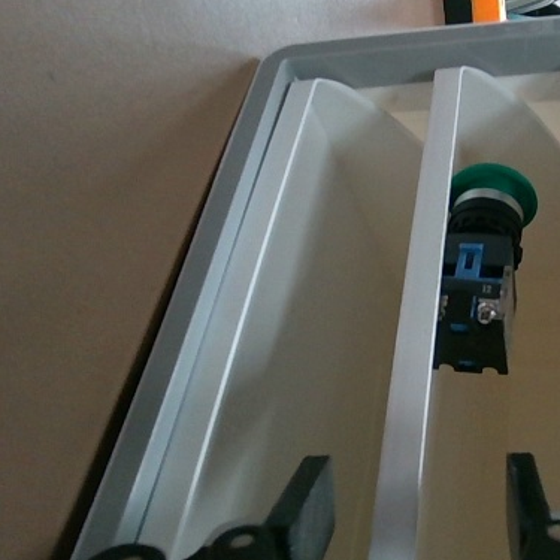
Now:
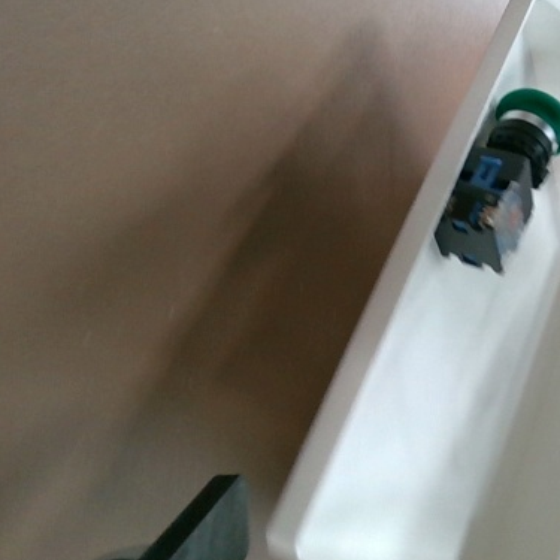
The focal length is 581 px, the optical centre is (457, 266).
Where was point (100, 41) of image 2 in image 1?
out of view
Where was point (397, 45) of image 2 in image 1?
out of view
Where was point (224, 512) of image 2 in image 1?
on the gripper
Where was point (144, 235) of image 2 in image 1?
out of view
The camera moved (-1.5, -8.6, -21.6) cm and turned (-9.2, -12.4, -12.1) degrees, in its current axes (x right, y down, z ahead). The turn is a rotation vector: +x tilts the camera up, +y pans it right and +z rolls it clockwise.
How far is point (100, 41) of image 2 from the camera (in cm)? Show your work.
Match in image 1: out of view, so can't triangulate
Estimated depth ≈ 17.1 cm
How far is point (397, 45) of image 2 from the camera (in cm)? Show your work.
Match in image 1: out of view, so can't triangulate
Estimated depth ≈ 31.7 cm
